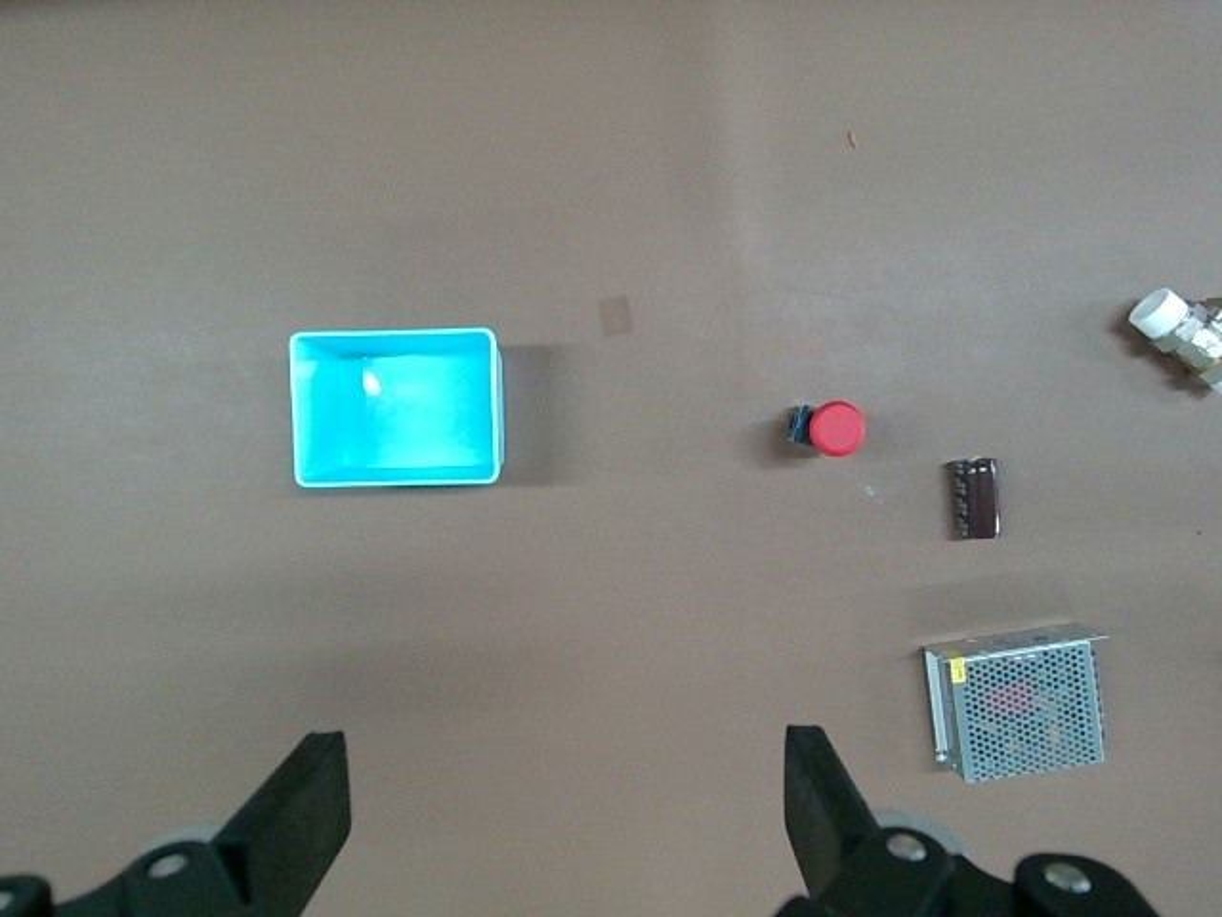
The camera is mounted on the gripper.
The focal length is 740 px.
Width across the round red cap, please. I'd say 3.9 centimetres.
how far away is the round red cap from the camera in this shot Its depth is about 50.8 centimetres.
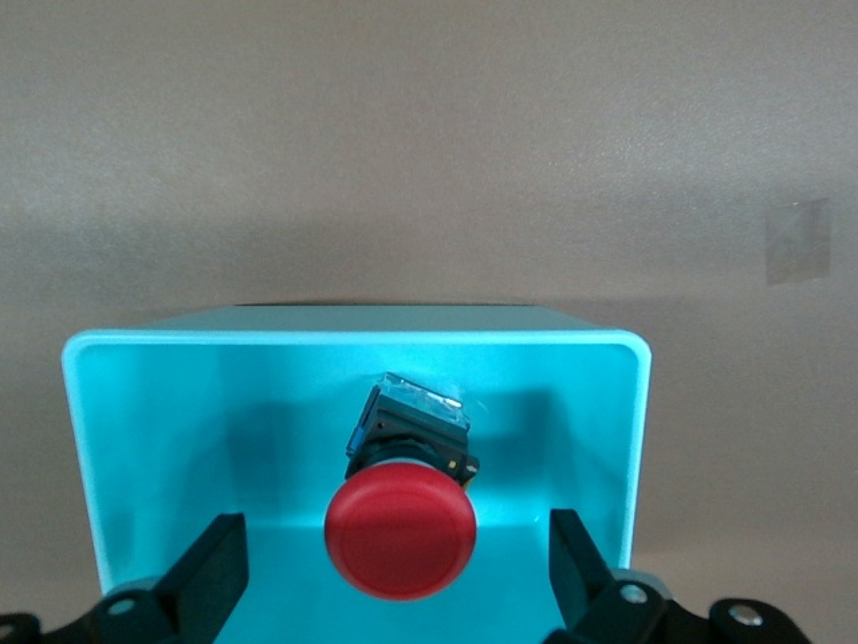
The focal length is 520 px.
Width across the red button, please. I'd say 3.7 centimetres.
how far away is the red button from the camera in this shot Its depth is about 12.5 centimetres.
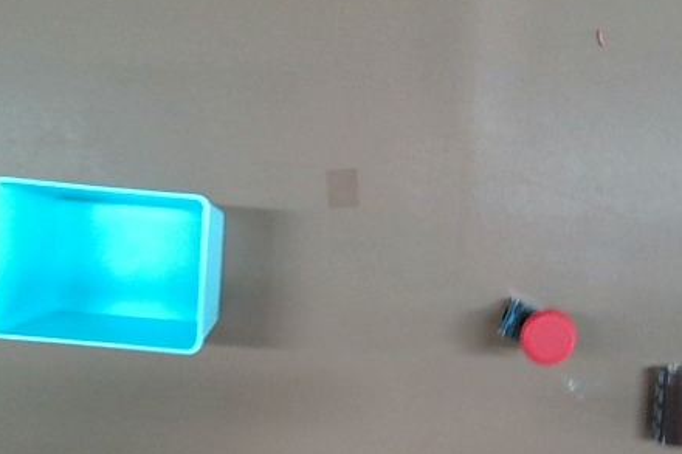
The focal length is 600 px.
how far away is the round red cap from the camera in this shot Its depth is about 41.0 centimetres.
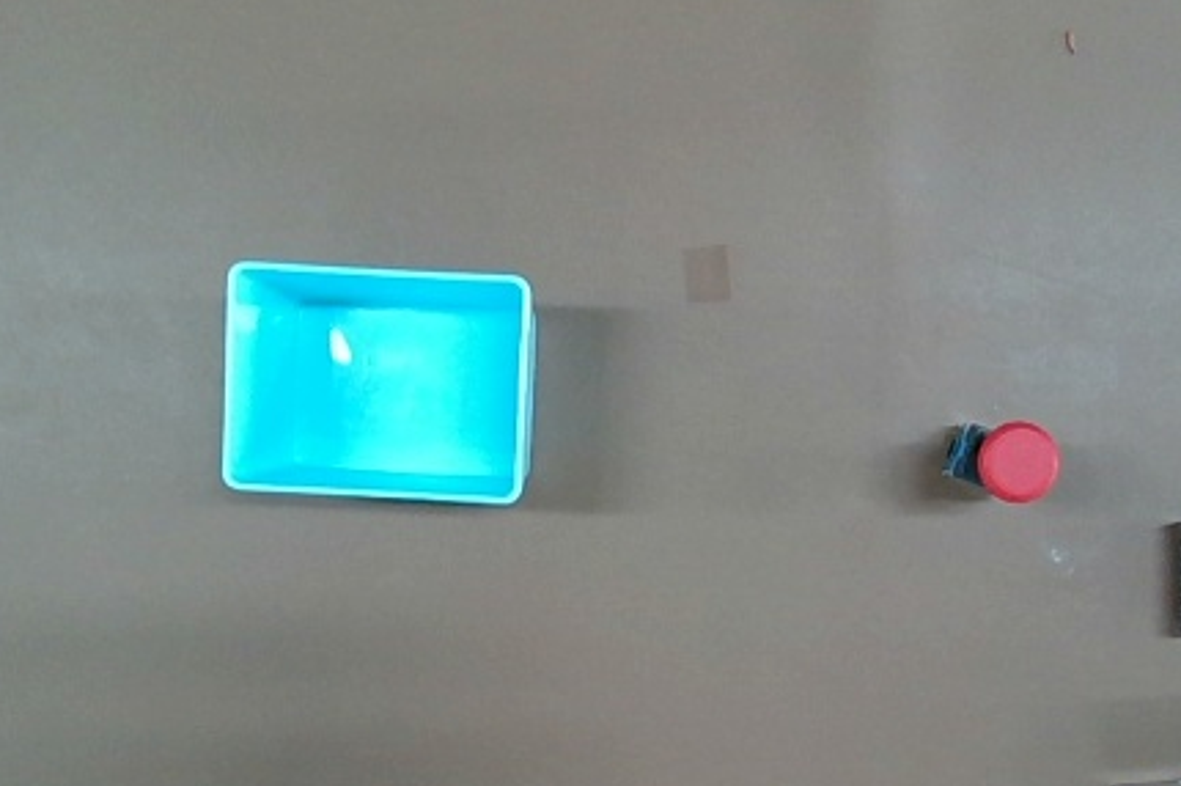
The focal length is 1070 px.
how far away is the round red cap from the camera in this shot Its depth is about 50.2 centimetres.
